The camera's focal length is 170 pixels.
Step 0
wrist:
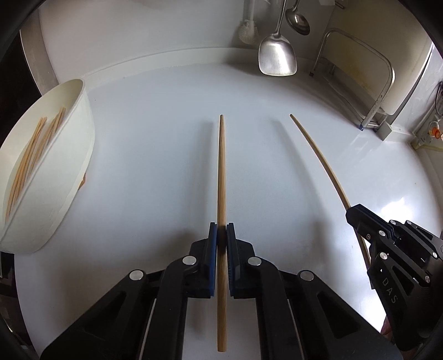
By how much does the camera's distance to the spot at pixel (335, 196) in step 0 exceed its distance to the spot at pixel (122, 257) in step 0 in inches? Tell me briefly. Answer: That's about 1.7 in.
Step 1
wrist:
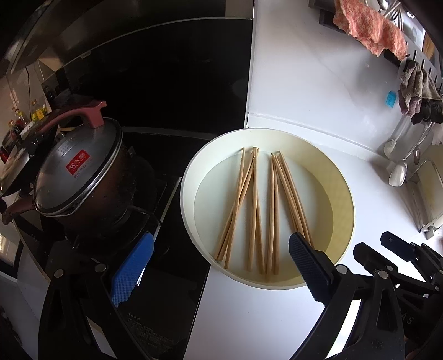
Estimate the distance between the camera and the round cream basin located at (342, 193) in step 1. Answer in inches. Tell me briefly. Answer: Maybe 10.1 in.
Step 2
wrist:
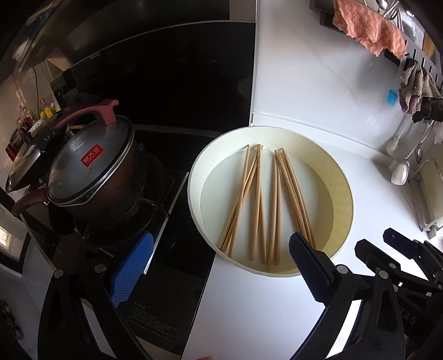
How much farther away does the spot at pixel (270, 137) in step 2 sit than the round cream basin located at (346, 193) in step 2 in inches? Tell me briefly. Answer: I'd say 3.8 in.
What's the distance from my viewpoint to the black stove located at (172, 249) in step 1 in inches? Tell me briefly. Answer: I'd estimate 10.4 in.
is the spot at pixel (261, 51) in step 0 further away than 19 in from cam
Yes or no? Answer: no
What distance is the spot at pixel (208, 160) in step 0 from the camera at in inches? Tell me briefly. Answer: Estimated at 7.2 in.
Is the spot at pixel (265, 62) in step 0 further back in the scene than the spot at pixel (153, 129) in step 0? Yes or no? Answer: yes
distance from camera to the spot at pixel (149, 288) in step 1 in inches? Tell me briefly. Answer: The depth is 8.9 in.
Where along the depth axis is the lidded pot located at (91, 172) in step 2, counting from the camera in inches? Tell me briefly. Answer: Approximately 6.6 in.
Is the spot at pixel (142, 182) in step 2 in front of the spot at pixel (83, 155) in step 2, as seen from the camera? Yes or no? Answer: no
